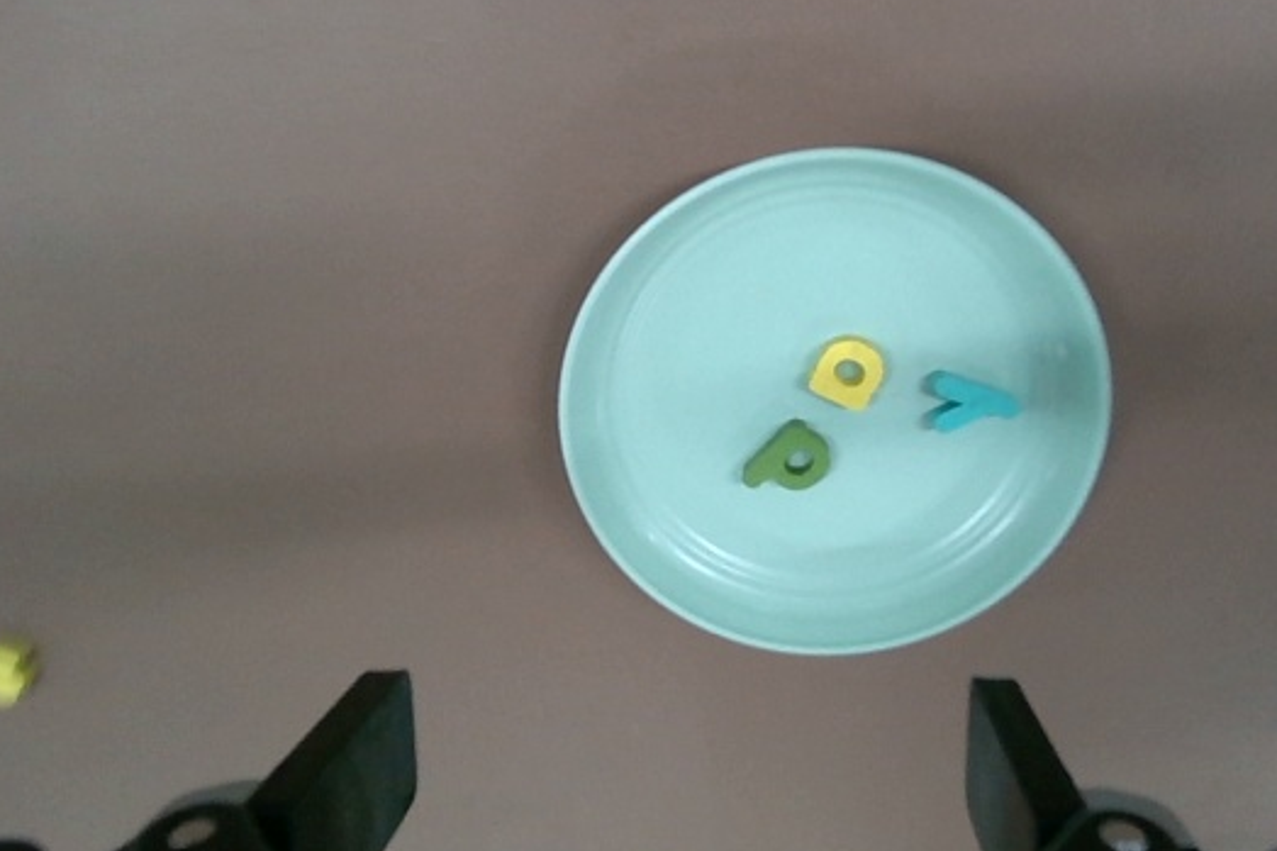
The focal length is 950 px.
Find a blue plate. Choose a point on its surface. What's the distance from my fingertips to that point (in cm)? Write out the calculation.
Where the fingertips would meet: pixel (699, 698), depth ≈ 16.4 cm
Blue plate: pixel (795, 252), depth ≈ 34.0 cm
Forward = object depth - fingertip depth = 34.0 - 16.4 = 17.6 cm
Right of the fingertips ≈ 2.3 cm
Down from the fingertips ≈ -9.7 cm
Total distance = √(forward² + right² + down²) = √(17.6² + 2.3² + (-9.7)²) = 20.2 cm
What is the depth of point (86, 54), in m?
0.32
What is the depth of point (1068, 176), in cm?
33.8
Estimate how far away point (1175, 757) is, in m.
0.43
